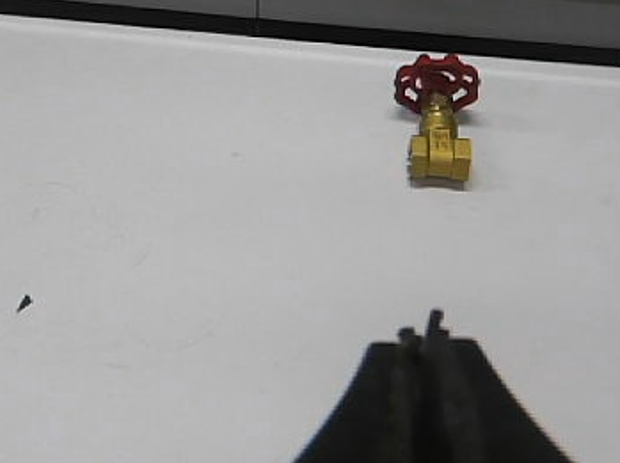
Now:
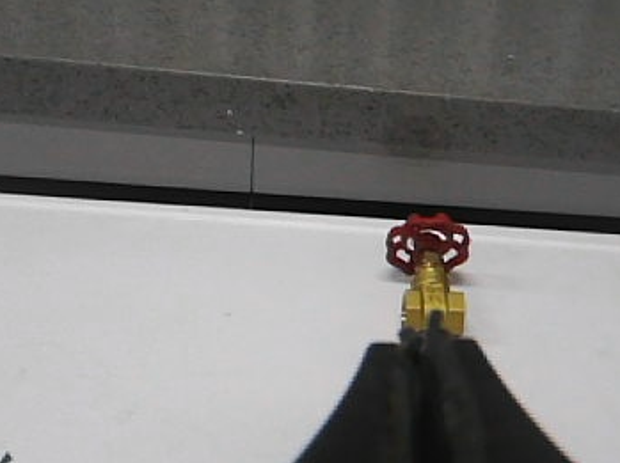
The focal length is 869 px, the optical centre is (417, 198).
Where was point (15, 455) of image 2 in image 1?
[34, 297]
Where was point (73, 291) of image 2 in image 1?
[80, 127]
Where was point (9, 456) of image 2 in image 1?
[29, 298]
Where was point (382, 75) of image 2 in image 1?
out of view
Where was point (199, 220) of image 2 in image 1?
[204, 49]
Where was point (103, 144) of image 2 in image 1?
out of view
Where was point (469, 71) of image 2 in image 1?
out of view
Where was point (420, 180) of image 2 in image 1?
[432, 9]
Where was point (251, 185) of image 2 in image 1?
[256, 10]
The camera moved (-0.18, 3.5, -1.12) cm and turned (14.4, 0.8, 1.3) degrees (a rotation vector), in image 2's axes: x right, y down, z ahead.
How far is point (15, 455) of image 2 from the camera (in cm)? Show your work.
Same point in image 1: (34, 297)
Lens distortion: small
With the camera's turn undone = (34, 297) rotated by (-14.4, -0.8, -1.3) degrees = (-1, 541)
Disparity in y = 541 - 455 = 86 px
Pixels from centre = 541 - 198 = 343 px
Depth = (focal length * move down - pixels from centre * move ahead) / disparity = (869 * 3.5 - 343 * (-1.12)) / 86 = (3041.5 - (-384.16)) / 86 = 3425.66 / 86 = 39.8 cm
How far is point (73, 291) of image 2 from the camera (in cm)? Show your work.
Same point in image 1: (80, 127)
Lens distortion: small
With the camera's turn undone = (80, 127) rotated by (-14.4, -0.8, -1.3) degrees = (63, 355)
Disparity in y = 355 - 291 = 64 px
Pixels from centre = 355 - 198 = 157 px
Depth = (focal length * move down - pixels from centre * move ahead) / disparity = (869 * 3.5 - 157 * (-1.12)) / 64 = (3041.5 - (-175.84)) / 64 = 3217.34 / 64 = 50.3 cm
